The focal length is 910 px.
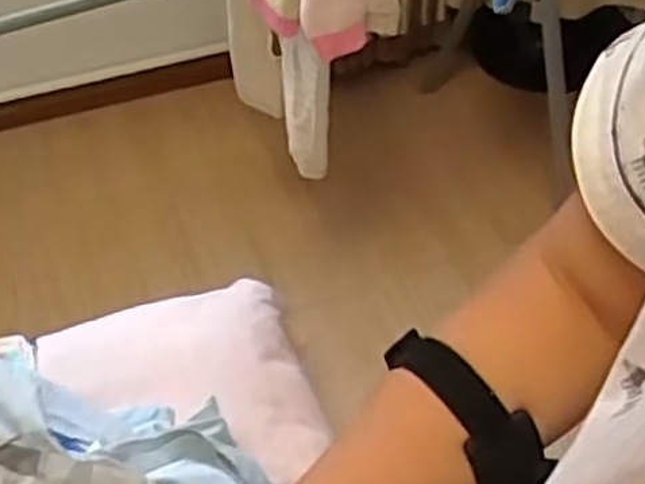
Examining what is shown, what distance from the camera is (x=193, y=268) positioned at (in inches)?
79.12

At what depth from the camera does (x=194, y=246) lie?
2018 millimetres

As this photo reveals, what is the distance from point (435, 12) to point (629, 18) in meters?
0.455

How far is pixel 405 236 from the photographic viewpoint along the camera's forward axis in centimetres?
207.5

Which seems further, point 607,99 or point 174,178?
point 174,178

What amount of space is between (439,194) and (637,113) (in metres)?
1.810

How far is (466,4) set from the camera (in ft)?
6.532

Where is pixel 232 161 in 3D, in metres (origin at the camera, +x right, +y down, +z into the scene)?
(-0.206, -0.187, 2.083)

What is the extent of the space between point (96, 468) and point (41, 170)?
143.0 cm

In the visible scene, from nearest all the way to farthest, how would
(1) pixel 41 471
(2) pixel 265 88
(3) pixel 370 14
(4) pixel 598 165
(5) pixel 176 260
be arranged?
(4) pixel 598 165 → (1) pixel 41 471 → (3) pixel 370 14 → (2) pixel 265 88 → (5) pixel 176 260

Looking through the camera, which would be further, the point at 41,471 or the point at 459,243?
the point at 459,243

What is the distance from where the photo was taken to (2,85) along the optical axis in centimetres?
205.0

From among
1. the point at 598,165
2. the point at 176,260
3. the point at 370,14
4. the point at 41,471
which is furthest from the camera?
the point at 176,260

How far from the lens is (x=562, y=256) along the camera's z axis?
418 mm

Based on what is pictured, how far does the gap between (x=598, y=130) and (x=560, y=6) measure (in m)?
1.652

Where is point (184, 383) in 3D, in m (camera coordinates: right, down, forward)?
(-0.162, 0.162, 1.089)

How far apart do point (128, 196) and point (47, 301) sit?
0.294 metres

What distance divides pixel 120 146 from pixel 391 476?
183.6 centimetres

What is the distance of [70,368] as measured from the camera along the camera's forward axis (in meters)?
1.114

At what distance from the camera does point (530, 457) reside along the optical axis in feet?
1.411

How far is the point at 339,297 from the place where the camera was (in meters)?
1.963

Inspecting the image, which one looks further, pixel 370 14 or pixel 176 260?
pixel 176 260

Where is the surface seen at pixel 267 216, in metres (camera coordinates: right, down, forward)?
(-0.122, -0.059, 2.035)
